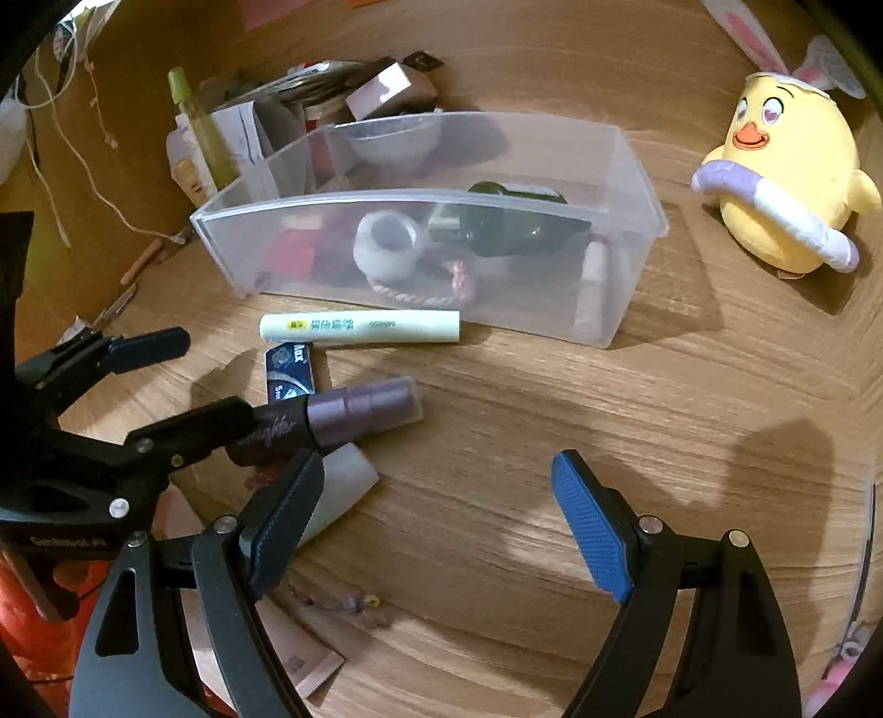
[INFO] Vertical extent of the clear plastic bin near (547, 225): 7.5 cm
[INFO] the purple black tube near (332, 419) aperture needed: 2.3 cm
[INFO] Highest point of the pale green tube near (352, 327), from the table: 2.2 cm
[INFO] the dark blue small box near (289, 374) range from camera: 16.3 cm
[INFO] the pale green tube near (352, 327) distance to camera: 16.3 cm
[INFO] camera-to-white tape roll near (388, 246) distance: 14.7 cm
